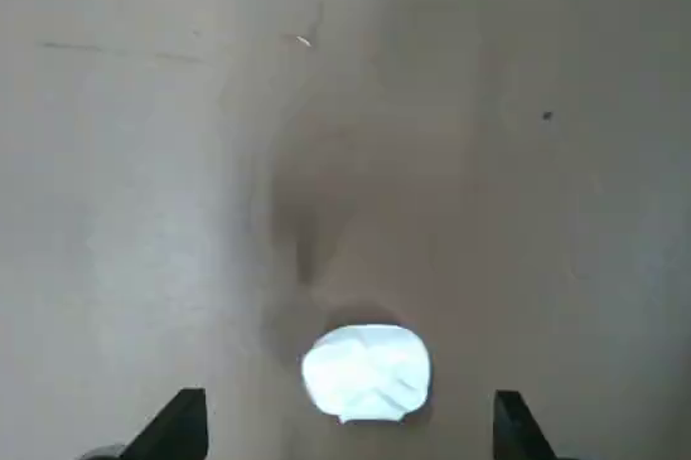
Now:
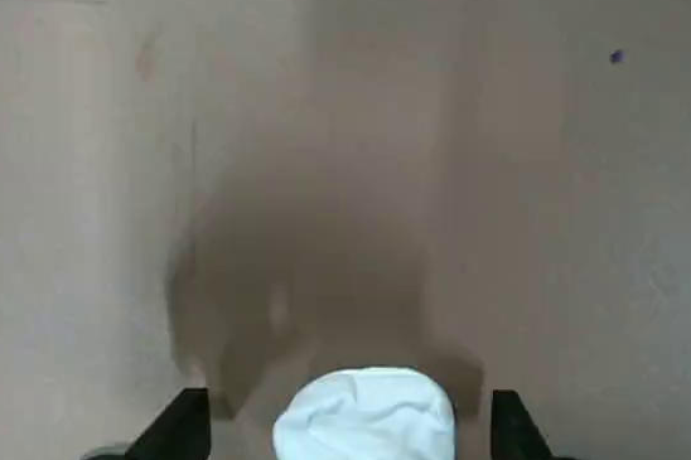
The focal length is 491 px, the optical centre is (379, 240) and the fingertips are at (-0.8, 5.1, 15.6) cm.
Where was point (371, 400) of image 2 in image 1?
[371, 345]
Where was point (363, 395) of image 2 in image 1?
[366, 342]
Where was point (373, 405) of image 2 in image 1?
[373, 349]
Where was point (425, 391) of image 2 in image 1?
[409, 341]
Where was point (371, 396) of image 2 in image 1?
[371, 343]
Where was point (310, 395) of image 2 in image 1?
[329, 340]
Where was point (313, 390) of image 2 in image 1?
[330, 337]
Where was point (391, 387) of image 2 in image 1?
[386, 338]
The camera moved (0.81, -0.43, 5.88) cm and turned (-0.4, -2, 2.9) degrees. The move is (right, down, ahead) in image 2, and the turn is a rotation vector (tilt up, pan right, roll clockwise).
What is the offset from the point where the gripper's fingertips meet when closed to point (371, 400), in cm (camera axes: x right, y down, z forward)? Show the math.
Match in image 1: (371, 345)
Lens distortion: small
Without the rotation = (371, 345) rotated by (0.4, 2, -2.9) degrees = (393, 341)
Parallax in y = 341 − 400 = -59 px
Pixels from centre = 341 − 240 = 101 px
Depth = (focal length × move down − pixels from centre × move ahead) ÷ parallax = (491 × (-0.43) − 101 × 5.88) ÷ (-59) = (-211.13 − 593.88) ÷ (-59) = -805.01 ÷ (-59) = 13.6 cm
Right of the camera = (x − centre x) × depth ÷ focal length = (371 − 379) × 13.6 ÷ 491 = -0.2 cm
Down from the camera = (y − centre y) × depth ÷ focal length = (400 − 240) × 13.6 ÷ 491 = 4.4 cm
Offset = (right, down, depth) − fingertips = (-0.2, 4.4, 13.6) − (-0.8, 5.1, 15.6) = (0.6, -0.7, -2.0) cm
Between the fingers? yes
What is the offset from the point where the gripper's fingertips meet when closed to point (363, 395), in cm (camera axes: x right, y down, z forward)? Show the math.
Match in image 1: (366, 342)
Lens distortion: small
Without the rotation = (366, 342) rotated by (0.4, 2, -2.9) degrees = (388, 339)
Parallax in y = 339 − 395 = -56 px
Pixels from centre = 339 − 240 = 99 px
Depth = (focal length × move down − pixels from centre × move ahead) ÷ parallax = (491 × (-0.43) − 99 × 5.88) ÷ (-56) = (-211.13 − 582.12) ÷ (-56) = -793.25 ÷ (-56) = 14.2 cm
Right of the camera = (x − centre x) × depth ÷ focal length = (363 − 379) × 14.2 ÷ 491 = -0.5 cm
Down from the camera = (y − centre y) × depth ÷ focal length = (395 − 240) × 14.2 ÷ 491 = 4.5 cm
Offset = (right, down, depth) − fingertips = (-0.5, 4.5, 14.2) − (-0.8, 5.1, 15.6) = (0.3, -0.6, -1.4) cm
Between the fingers? yes
